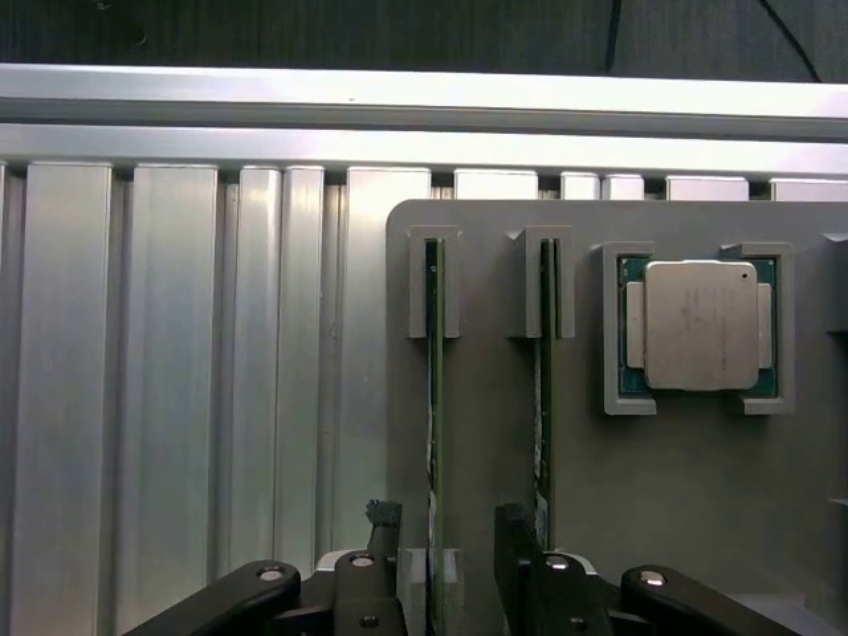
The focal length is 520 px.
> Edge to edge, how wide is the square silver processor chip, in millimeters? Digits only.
38
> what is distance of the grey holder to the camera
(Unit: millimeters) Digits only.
183
